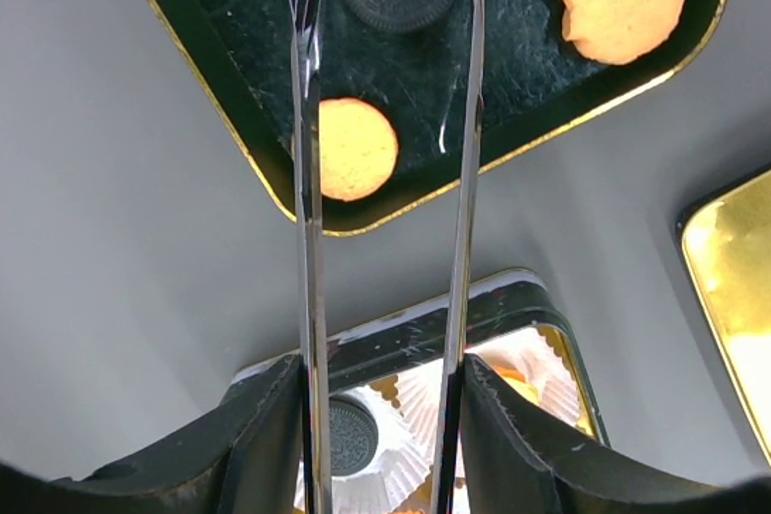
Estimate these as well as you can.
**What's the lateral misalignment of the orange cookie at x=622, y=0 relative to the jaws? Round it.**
Right: 3in

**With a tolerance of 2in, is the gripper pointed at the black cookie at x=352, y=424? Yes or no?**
No

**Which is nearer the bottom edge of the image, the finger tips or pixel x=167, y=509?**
Pixel x=167, y=509

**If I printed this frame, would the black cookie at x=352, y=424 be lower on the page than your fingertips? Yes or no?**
Yes

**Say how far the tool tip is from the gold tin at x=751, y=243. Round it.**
8in

